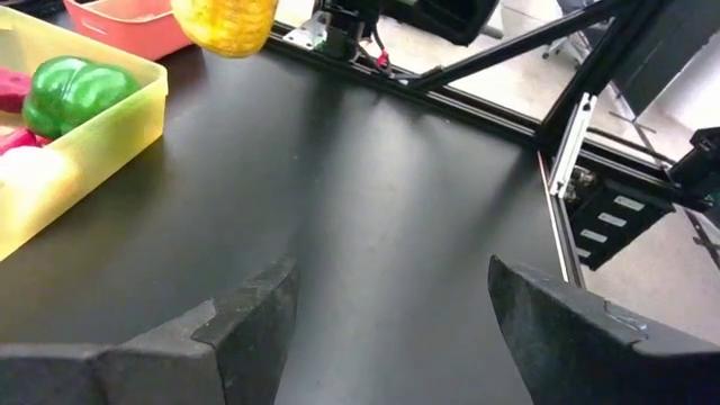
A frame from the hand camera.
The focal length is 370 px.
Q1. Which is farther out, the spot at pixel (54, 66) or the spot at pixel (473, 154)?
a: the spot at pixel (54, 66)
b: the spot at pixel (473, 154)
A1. b

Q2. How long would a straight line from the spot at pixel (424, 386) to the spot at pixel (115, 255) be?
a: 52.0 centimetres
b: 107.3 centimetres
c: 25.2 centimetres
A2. c

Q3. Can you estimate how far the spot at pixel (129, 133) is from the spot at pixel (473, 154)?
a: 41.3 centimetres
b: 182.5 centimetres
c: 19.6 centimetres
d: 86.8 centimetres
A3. a

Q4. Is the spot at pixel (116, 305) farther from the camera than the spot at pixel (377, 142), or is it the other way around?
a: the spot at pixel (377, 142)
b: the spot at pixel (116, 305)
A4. a

